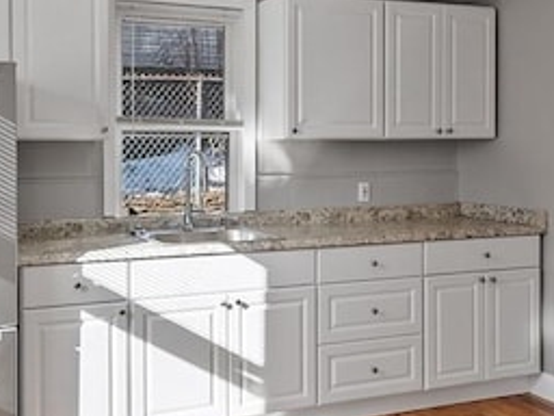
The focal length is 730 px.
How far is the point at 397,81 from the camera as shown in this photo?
411 centimetres

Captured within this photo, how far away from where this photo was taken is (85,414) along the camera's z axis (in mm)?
3119

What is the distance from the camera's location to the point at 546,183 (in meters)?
4.13

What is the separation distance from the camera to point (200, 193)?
405cm

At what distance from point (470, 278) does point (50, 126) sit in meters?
2.29

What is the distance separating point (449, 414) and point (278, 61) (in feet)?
6.65

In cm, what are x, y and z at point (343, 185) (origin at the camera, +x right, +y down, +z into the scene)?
(38, -14, 439)

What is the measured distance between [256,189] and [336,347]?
0.99 metres

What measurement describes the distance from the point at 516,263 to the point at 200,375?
185cm

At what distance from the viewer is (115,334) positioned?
3158mm

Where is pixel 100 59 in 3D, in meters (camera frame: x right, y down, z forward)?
(-0.84, -0.71, 3.37)

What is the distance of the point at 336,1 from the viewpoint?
3.91 m

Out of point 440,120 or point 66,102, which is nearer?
point 66,102

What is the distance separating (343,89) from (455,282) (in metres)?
1.17

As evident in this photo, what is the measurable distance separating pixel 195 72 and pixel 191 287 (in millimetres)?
1295

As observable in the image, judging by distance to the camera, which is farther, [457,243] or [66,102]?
[457,243]

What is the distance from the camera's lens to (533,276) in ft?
13.7

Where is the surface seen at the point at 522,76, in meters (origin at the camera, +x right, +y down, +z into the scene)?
(1.39, -0.76, 4.24)

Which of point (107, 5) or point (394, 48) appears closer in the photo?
point (107, 5)

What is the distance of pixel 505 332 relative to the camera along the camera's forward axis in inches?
162

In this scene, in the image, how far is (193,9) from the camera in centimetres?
390
